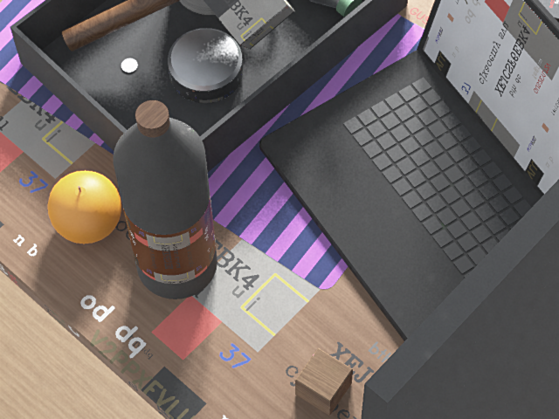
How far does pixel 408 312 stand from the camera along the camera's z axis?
161.1cm

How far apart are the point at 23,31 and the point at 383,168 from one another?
437mm

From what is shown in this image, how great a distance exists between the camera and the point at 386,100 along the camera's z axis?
173.1cm

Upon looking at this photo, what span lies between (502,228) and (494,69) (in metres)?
0.173

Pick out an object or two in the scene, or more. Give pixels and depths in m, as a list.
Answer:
- can (205, 65): 1.726 m
- coin (129, 65): 1.767 m

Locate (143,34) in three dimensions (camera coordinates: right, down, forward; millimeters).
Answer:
(-160, -206, 1789)

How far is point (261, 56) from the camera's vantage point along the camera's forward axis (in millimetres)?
1773

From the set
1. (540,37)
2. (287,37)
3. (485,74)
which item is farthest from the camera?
(287,37)

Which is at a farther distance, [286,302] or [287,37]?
[287,37]

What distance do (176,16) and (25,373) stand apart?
0.917 m

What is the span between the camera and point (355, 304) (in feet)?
5.347

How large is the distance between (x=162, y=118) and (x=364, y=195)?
365mm

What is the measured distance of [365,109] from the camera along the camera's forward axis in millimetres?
1727

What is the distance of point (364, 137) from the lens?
1.709 meters

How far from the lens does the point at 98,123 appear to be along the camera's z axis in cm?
169.5

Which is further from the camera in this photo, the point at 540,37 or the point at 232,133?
the point at 232,133

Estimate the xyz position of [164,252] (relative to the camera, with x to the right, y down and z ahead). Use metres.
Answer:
(-0.116, 0.044, 1.534)

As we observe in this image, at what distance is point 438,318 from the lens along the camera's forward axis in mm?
1026
